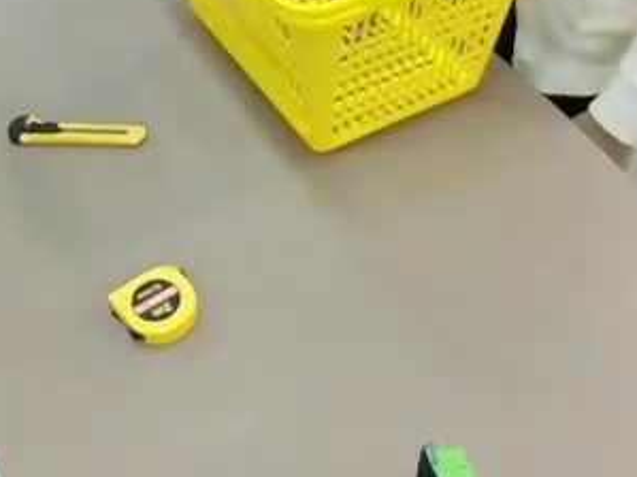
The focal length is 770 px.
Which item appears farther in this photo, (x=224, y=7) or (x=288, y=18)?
(x=224, y=7)

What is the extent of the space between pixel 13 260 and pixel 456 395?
1.267 feet

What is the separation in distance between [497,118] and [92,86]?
1.355 feet

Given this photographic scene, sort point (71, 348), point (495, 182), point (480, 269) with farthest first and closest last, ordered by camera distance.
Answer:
1. point (495, 182)
2. point (480, 269)
3. point (71, 348)

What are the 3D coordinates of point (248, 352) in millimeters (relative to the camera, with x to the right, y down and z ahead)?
(-52, 87, 581)

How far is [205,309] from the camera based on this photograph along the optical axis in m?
0.604

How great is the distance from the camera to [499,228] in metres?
0.651

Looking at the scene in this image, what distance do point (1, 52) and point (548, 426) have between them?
69.5cm

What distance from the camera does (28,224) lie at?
0.659m

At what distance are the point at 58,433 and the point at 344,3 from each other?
1.233 ft

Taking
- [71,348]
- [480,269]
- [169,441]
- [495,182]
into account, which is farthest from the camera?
[495,182]

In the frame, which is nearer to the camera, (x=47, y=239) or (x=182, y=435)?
(x=182, y=435)

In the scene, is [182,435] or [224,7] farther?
[224,7]

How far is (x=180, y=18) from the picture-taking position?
2.752 ft

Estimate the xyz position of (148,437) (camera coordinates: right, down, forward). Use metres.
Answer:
(-0.120, 0.145, 0.537)

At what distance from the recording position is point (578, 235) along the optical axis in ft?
2.117

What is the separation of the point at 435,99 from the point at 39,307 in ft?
1.327

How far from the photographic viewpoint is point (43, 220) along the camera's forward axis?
0.661m

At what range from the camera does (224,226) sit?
65.6 centimetres

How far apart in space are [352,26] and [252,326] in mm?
241

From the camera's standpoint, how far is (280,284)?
0.619 m

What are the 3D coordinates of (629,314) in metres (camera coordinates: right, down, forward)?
(0.256, 0.061, 0.598)

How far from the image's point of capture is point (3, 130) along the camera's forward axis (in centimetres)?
73.4
